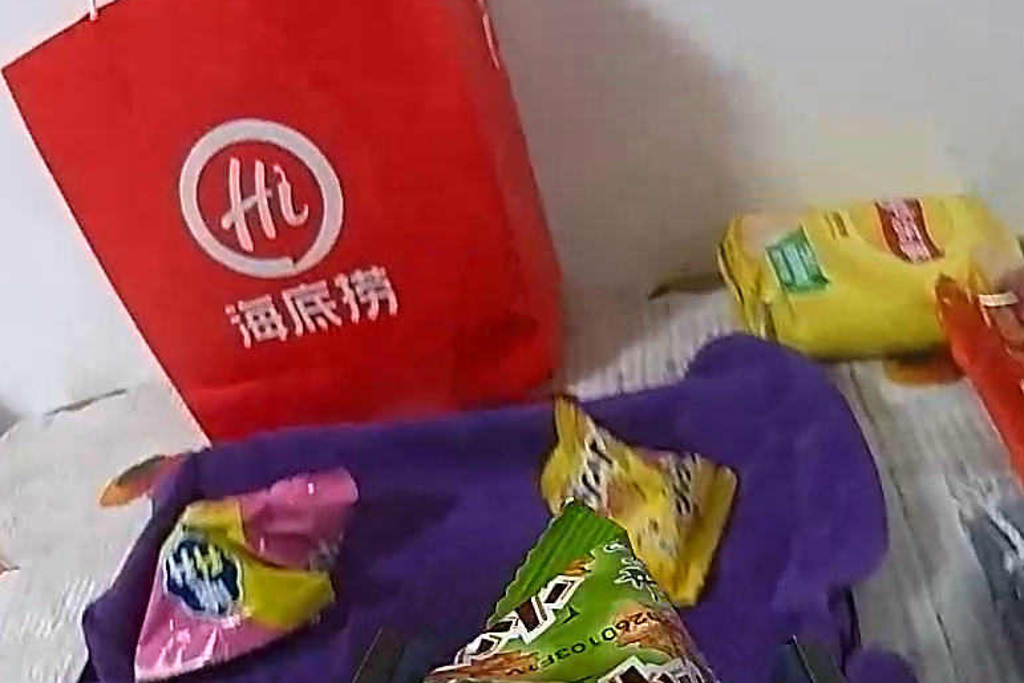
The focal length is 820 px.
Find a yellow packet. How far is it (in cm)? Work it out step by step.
Location: (638, 497)
Edge pixels: (542, 468), (719, 544)
Apparent size = sqrt((719 - 542)^2 + (544 - 468)^2) = 193 px
Physical size ≈ 8.2 cm
Depth = focal length * physical size / apparent size = 820 * 8.2 / 193 = 34.8 cm
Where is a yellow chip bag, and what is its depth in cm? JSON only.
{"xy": [865, 271], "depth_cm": 40.3}
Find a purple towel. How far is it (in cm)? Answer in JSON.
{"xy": [450, 508], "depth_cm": 38.6}
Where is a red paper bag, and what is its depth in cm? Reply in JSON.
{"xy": [307, 202], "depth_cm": 35.2}
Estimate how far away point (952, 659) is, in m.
0.278
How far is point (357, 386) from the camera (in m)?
0.430
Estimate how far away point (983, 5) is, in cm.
39.6
